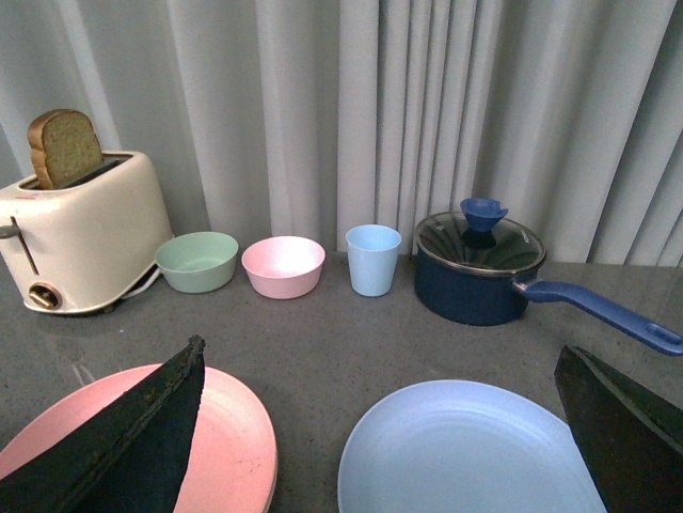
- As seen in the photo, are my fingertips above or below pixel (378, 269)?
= below
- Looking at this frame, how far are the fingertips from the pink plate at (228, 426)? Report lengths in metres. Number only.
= 0.337
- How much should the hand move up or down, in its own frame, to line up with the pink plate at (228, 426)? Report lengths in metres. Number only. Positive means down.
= 0.258
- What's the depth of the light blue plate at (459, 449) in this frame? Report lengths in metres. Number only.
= 0.385
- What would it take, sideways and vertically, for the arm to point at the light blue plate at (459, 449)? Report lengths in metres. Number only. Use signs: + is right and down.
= [0.098, 0.271]
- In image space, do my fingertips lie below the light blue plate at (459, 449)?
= no
